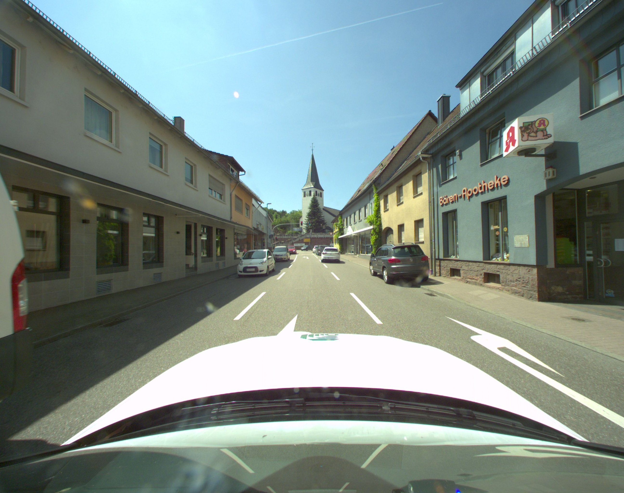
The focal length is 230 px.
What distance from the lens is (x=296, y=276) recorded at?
460 inches

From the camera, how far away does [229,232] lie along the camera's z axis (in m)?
17.4

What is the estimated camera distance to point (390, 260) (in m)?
9.74

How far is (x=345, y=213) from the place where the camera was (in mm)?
35323

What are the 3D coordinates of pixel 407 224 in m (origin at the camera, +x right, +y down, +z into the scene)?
(5.71, -1.25, 14.54)

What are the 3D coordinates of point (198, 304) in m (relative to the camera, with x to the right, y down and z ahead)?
(-3.33, 1.66, 6.60)

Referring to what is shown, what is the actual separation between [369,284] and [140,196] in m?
8.52

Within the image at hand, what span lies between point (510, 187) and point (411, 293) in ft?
14.5

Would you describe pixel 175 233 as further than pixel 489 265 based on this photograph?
Yes

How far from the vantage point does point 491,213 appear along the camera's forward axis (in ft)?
27.7

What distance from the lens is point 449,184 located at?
404 inches

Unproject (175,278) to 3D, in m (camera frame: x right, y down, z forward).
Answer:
(-6.60, 1.54, 10.94)

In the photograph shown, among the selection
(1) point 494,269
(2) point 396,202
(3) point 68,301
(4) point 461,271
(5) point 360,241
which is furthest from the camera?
(5) point 360,241

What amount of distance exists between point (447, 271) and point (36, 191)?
12101 millimetres

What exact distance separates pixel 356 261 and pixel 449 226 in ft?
42.2

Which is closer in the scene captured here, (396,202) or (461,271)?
(461,271)

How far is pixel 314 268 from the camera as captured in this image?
51.4ft

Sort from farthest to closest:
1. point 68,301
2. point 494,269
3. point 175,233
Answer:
point 175,233
point 494,269
point 68,301

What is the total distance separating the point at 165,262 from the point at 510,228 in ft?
42.8

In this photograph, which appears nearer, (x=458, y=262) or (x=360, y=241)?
(x=458, y=262)

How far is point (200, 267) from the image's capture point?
43.6 ft

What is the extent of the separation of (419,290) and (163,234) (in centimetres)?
1085

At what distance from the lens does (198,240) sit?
13022mm
